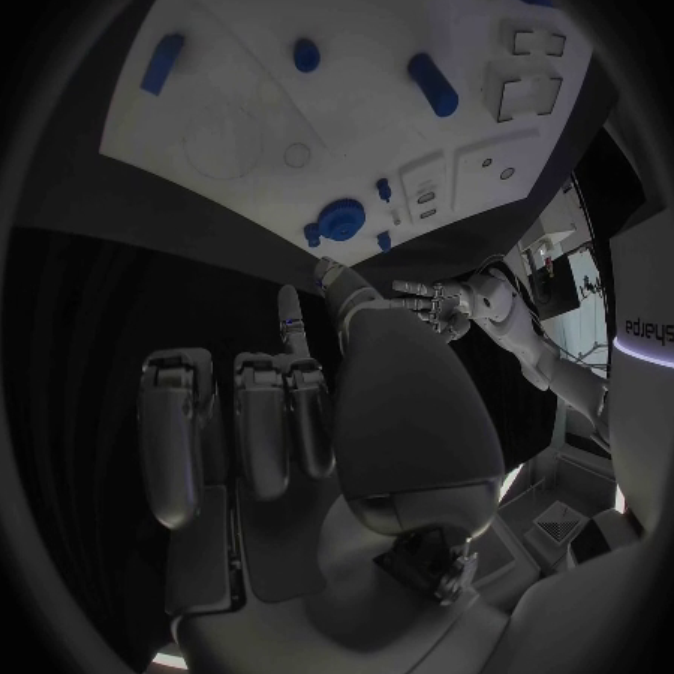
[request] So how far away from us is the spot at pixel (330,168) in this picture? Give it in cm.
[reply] 16.9 centimetres
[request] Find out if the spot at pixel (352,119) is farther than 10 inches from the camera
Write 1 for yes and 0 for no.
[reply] 0
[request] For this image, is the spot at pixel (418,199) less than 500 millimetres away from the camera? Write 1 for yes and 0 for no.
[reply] 1
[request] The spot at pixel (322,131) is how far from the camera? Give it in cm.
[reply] 11.9 centimetres
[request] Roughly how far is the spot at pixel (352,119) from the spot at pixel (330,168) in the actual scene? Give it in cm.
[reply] 5.8 centimetres
